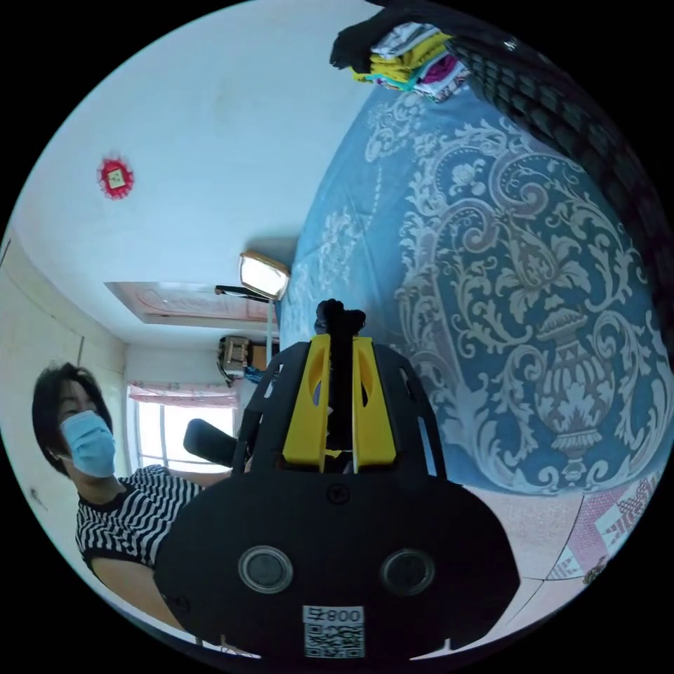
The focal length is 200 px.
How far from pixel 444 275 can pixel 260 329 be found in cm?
257.6

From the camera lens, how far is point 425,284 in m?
0.227

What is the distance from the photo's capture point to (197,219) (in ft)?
2.593

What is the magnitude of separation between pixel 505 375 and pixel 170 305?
2648 millimetres

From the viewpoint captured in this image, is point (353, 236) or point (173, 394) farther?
point (173, 394)

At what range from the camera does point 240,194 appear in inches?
28.45

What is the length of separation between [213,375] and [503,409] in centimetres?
366.5

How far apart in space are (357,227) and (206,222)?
981 millimetres

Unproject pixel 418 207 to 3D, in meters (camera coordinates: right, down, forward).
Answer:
(0.112, -0.194, 0.230)

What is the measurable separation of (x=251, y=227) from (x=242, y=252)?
22.6 cm

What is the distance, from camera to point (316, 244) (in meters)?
0.698

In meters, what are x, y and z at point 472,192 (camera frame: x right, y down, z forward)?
(0.146, -0.166, 0.148)

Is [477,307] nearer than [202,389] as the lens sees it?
Yes

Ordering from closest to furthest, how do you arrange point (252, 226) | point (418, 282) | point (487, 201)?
point (487, 201) → point (418, 282) → point (252, 226)

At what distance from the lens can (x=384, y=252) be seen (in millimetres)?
311

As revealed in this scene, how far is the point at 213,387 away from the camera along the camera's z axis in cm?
285.2

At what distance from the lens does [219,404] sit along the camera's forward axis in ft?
9.282

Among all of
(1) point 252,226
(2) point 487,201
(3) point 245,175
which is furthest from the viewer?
(1) point 252,226

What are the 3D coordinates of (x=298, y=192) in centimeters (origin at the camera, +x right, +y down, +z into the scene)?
(-19.7, -71.3, 76.6)

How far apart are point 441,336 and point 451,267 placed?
0.258 ft

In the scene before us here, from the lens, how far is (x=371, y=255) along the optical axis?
35.0 centimetres

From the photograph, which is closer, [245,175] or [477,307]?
[477,307]

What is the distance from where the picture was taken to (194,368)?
9.243ft
